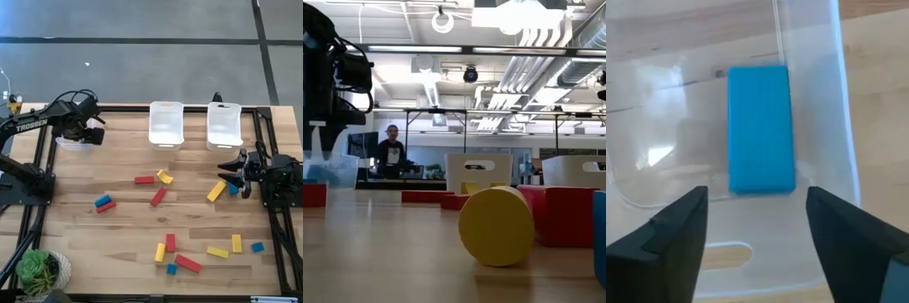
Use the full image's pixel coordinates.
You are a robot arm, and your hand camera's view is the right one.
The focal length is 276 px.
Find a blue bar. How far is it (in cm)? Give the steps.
Pixel: (760, 129)
Opposite edges: (760, 65), (761, 193)
Apparent size = sqrt((761 - 760)^2 + (193 - 65)^2) = 128 px
Real size: about 6.3 cm
Depth = focal length * real size / apparent size = 276 * 6.3 / 128 = 13.6 cm
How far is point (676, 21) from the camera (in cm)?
16.2
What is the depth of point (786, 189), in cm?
13.5
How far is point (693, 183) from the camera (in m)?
0.179
